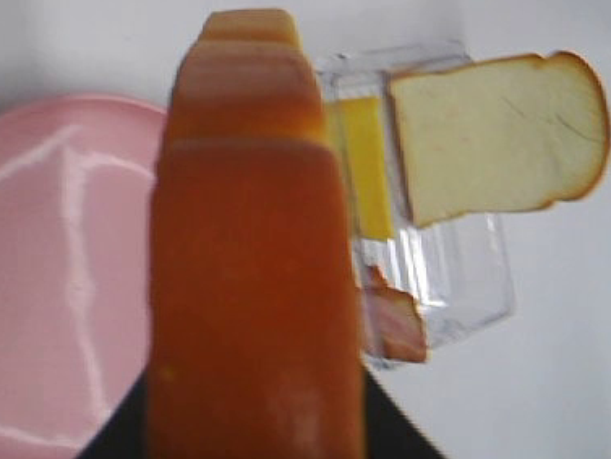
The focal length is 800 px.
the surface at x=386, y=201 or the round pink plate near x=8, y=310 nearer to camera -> The closer one is the round pink plate near x=8, y=310.
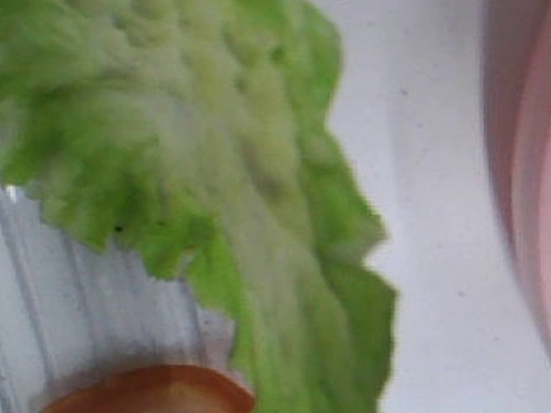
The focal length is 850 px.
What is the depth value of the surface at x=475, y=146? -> 19.8 cm from the camera.
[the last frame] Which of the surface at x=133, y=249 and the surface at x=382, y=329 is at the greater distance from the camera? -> Farther: the surface at x=133, y=249
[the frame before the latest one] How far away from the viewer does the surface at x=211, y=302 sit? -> It's about 7.0 cm away.
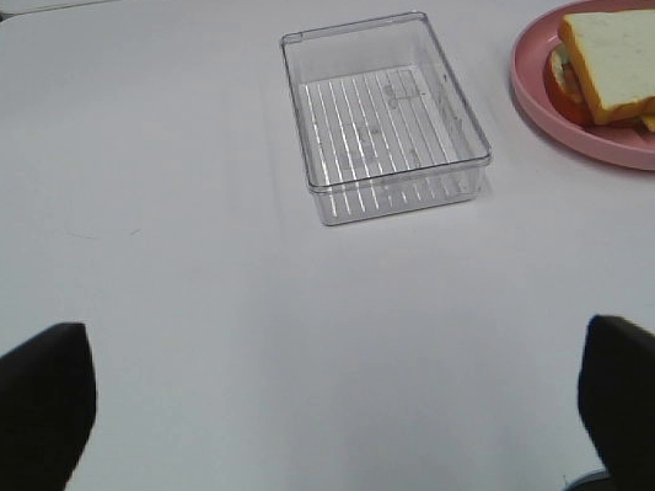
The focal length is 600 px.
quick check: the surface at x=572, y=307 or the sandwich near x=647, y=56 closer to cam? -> It's the surface at x=572, y=307.
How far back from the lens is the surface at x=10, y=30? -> 65.4 cm from the camera.
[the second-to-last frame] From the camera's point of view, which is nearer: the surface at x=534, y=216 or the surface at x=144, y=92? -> The surface at x=144, y=92, by the look of it.
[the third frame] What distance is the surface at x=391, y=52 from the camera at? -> Looks like 55.4 cm.
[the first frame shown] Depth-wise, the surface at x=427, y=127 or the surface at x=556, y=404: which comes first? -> The surface at x=427, y=127, I think.
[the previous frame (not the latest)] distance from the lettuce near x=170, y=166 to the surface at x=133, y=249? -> They're about 3.3 cm apart.
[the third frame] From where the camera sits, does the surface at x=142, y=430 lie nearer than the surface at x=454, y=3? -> yes
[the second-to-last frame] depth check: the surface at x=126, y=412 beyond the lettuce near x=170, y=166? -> yes
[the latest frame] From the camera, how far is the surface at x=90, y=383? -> Its depth is about 12.2 cm.
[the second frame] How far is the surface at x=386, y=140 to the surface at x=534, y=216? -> Estimated: 3.6 cm.
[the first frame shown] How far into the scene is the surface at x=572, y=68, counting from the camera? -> The camera is 50.6 cm from the surface at x=572, y=68.
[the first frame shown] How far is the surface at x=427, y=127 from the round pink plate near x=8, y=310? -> They're about 30.5 cm apart.
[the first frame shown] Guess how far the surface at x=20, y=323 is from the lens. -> Approximately 39.2 cm.
